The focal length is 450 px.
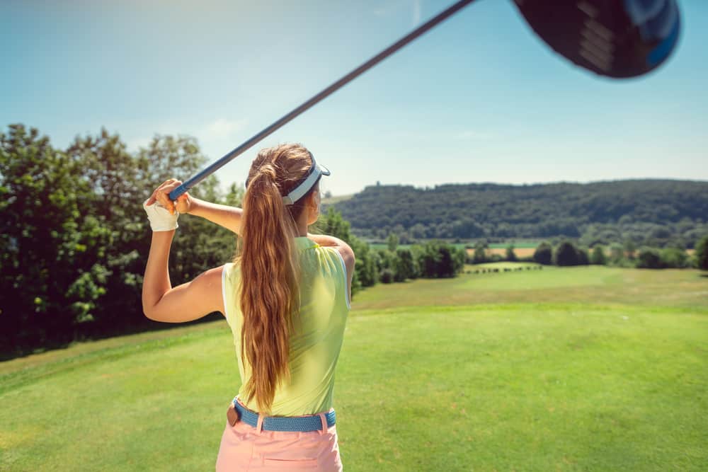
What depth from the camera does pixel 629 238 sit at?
49.9 meters

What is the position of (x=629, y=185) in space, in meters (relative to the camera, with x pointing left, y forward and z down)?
(-37.18, 60.06, -6.78)

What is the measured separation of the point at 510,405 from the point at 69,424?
407cm

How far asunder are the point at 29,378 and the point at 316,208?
609 cm

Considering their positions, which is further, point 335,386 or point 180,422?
point 335,386

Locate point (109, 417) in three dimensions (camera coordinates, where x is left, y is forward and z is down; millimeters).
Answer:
(2314, 4215, 1721)

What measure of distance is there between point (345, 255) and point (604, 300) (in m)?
12.0

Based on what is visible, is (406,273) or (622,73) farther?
(406,273)

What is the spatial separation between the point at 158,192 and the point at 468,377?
4086 millimetres

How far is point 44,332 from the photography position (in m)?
12.9

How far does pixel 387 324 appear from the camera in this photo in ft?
25.0

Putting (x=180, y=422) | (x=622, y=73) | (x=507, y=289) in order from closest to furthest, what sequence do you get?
(x=622, y=73) < (x=180, y=422) < (x=507, y=289)

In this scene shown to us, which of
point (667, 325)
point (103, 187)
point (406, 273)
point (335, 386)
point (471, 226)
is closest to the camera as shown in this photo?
point (335, 386)

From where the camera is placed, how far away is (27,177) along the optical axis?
12.3m

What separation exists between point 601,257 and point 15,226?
39.1m

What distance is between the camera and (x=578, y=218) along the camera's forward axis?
2415 inches

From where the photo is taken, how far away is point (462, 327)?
706 cm

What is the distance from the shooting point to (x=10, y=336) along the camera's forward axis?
12336mm

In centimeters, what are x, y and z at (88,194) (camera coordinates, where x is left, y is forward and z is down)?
(874, 1465, -137)

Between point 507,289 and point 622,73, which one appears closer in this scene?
point 622,73

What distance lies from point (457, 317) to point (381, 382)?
360 cm

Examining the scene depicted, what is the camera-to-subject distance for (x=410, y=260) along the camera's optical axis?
3594 cm

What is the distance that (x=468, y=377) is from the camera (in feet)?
15.9
